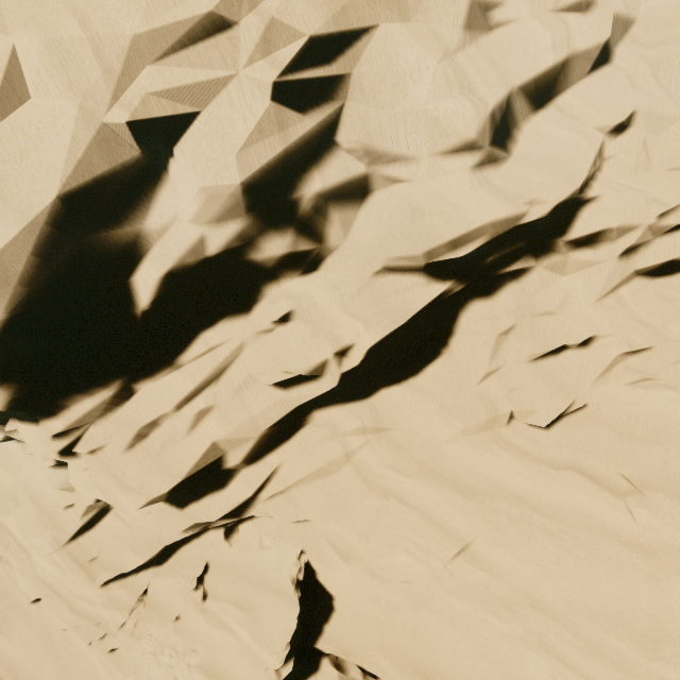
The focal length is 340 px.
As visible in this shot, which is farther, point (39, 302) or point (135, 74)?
point (39, 302)

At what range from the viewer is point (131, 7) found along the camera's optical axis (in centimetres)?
431

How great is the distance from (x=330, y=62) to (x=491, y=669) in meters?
12.0

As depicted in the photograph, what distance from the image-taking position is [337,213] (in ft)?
20.6

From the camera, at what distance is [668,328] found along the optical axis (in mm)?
7965

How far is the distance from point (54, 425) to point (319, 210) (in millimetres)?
7301

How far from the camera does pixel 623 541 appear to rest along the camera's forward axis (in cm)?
795

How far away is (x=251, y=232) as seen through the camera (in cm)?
612

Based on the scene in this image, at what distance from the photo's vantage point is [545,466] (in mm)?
8820

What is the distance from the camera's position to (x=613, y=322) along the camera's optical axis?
8.02m

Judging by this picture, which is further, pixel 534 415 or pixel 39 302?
pixel 534 415

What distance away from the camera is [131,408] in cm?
757

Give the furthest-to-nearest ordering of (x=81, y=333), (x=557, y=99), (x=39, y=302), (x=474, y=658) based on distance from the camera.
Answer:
(x=474, y=658), (x=557, y=99), (x=81, y=333), (x=39, y=302)

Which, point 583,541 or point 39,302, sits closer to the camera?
point 39,302

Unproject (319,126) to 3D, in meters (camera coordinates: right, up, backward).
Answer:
(-0.33, 3.36, -5.36)

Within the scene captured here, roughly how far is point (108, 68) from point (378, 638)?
510 inches

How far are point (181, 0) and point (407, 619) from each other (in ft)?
41.0

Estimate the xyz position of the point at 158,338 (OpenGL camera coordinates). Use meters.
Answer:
(-3.76, 0.03, -7.05)

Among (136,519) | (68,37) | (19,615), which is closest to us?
(68,37)

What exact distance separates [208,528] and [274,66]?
38.1ft

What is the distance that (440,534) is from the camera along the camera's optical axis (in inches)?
332

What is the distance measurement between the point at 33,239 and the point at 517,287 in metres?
8.95

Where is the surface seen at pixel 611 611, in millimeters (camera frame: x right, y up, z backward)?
(5920, -5920, -7414)
